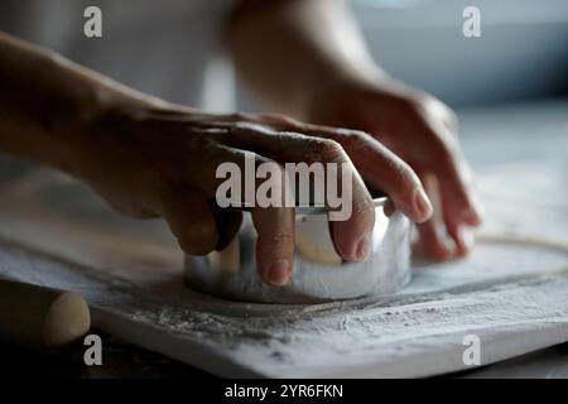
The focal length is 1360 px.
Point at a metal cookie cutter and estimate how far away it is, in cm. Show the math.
Pixel: (309, 263)
Endpoints: (186, 275), (408, 253)
Apparent size = √((408 − 186)² + (275 − 253)²) = 223 px
Real size ≈ 9.9 cm
Distance = focal length × real size / apparent size = 1360 × 9.9 / 223 = 60.4 cm
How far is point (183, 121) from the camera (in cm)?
63.8
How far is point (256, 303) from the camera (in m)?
0.60
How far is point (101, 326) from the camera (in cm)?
57.9
